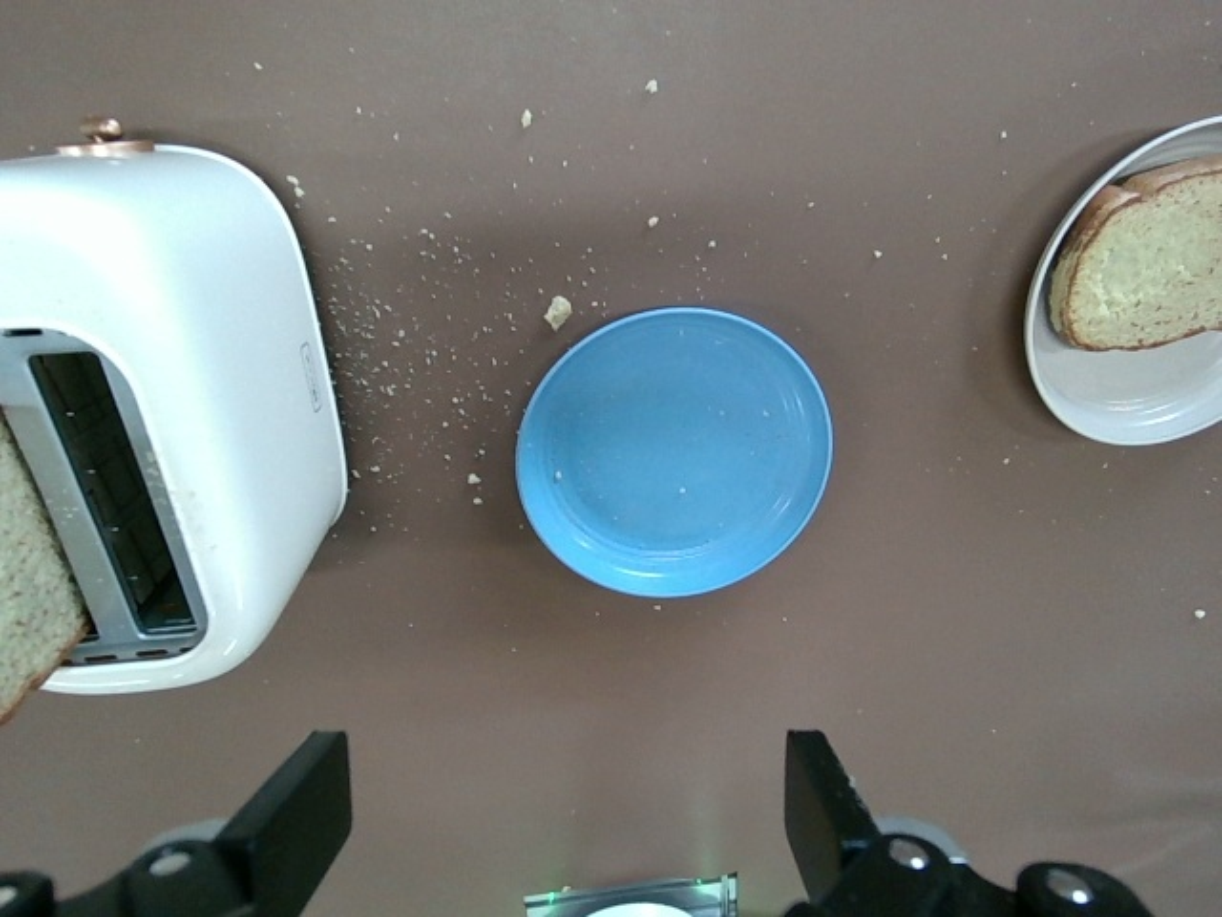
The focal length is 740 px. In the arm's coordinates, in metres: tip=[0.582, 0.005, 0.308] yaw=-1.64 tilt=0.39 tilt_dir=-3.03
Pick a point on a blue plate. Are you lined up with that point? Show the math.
Blue plate: at (676, 434)
Spot straight below the gripper: (558, 335)
Offset right in the picture: about 0.072 m
Offset up in the picture: about -0.067 m
Picture right, in the arm's axes = (cos(yaw), sin(yaw)) = (cos(-1.64), sin(-1.64)) = (-0.069, -0.998)
Picture up, in the arm's axes = (-sin(yaw), cos(yaw)) = (0.998, -0.069)
Move = offset right * picture right + offset up * picture up = 0.072 * (-0.069, -0.998) + (-0.067) * (0.998, -0.069) = (-0.072, -0.067) m
Goal = tip + move = (0.582, 0.005) + (-0.072, -0.067) = (0.510, -0.062) m
Distance to move = sqrt((-0.072)^2 + (-0.067)^2) = 0.098 m
Lined up (within 0.02 m)? 0.098 >= 0.02, so no
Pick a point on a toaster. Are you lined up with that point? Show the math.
Toaster: at (167, 402)
Spot straight below the gripper: (558, 335)
Offset right in the picture: about -0.147 m
Offset up in the picture: about 0.029 m (as if seen from straight overhead; perspective puts the point's pixel below the landing spot)
Picture right, in the arm's axes = (cos(yaw), sin(yaw)) = (cos(-1.64), sin(-1.64)) = (-0.069, -0.998)
Picture up, in the arm's axes = (-sin(yaw), cos(yaw)) = (0.998, -0.069)
Move = offset right * picture right + offset up * picture up = -0.147 * (-0.069, -0.998) + 0.029 * (0.998, -0.069) = (0.039, 0.145) m
Goal = tip + move = (0.582, 0.005) + (0.039, 0.145) = (0.621, 0.150) m
Distance to move = sqrt(0.039^2 + 0.145^2) = 0.150 m
Lined up (within 0.02 m)? 0.150 >= 0.02, so no
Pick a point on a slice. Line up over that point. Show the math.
Slice: at (1135, 276)
Spot straight below the gripper: (558, 335)
Offset right in the picture: about 0.339 m
Offset up in the picture: about 0.028 m
Picture right, in the arm's axes = (cos(yaw), sin(yaw)) = (cos(-1.64), sin(-1.64)) = (-0.069, -0.998)
Picture up, in the arm's axes = (-sin(yaw), cos(yaw)) = (0.998, -0.069)
Move = offset right * picture right + offset up * picture up = 0.339 * (-0.069, -0.998) + 0.028 * (0.998, -0.069) = (0.005, -0.340) m
Goal = tip + move = (0.582, 0.005) + (0.005, -0.340) = (0.587, -0.335) m
Distance to move = sqrt(0.005^2 + (-0.340)^2) = 0.340 m
Lined up before moving (within 0.02 m)? 0.340 >= 0.02, so no
